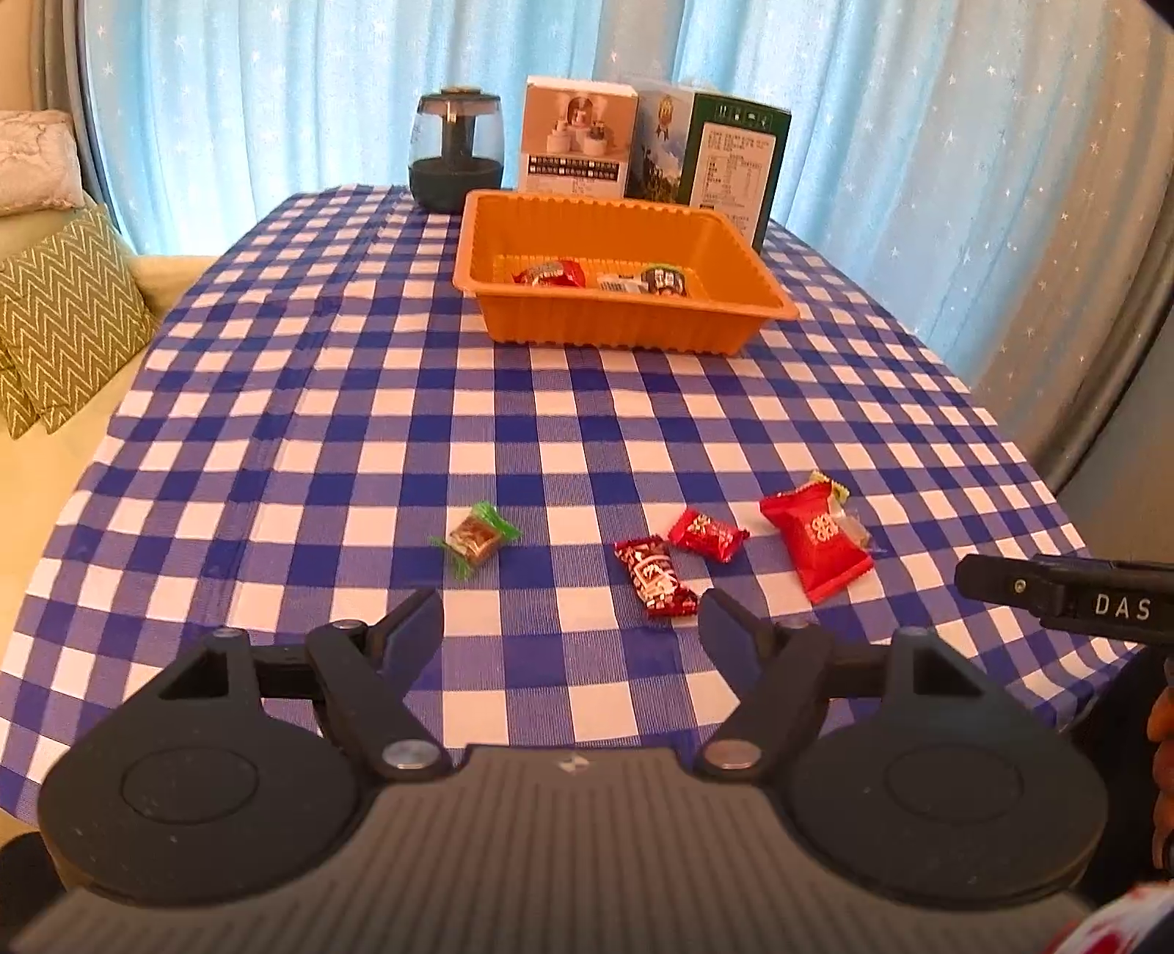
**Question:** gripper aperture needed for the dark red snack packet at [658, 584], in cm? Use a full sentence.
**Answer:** The dark red snack packet at [658, 584] measures 2.3 centimetres across.

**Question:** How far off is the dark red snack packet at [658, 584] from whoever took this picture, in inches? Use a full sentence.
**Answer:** Looking through the camera, the dark red snack packet at [658, 584] is about 10.3 inches away.

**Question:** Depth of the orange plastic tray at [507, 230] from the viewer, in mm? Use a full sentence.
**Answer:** The camera is separated from the orange plastic tray at [507, 230] by 523 millimetres.

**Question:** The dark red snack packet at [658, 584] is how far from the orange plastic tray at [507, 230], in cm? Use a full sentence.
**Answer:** As the crow flies, the orange plastic tray at [507, 230] to the dark red snack packet at [658, 584] is 41.2 centimetres.

